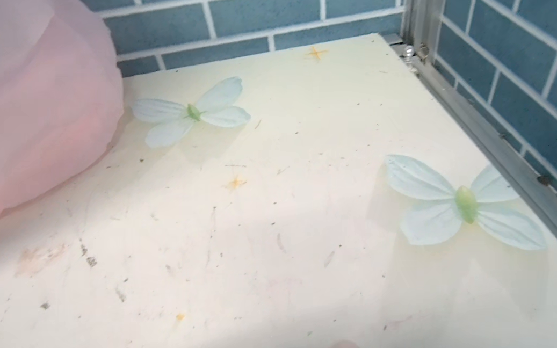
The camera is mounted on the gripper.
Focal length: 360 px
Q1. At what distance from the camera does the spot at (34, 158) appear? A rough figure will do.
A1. Somewhere near 0.27 metres.

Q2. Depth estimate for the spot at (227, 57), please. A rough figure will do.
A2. About 0.45 metres.

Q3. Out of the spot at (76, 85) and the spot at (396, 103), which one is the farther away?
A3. Probably the spot at (396, 103).

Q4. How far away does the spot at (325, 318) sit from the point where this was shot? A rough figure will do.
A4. About 0.18 metres from the camera.

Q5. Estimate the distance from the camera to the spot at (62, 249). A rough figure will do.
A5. Close to 0.24 metres.

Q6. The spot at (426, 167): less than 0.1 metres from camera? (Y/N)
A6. N

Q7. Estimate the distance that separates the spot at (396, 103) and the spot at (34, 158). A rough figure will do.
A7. Roughly 0.28 metres.

